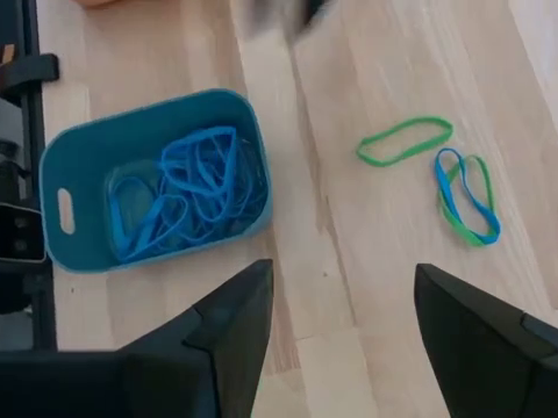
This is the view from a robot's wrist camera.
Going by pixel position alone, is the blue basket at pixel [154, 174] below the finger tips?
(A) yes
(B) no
B
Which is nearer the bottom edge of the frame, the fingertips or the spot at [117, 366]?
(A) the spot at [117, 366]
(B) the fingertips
A
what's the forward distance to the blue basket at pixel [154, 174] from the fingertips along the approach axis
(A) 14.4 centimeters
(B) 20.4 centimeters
B
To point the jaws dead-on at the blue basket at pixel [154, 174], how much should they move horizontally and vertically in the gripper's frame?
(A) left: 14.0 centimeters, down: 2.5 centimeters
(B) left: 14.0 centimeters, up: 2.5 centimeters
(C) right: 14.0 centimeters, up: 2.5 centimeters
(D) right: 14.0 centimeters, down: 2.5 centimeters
A
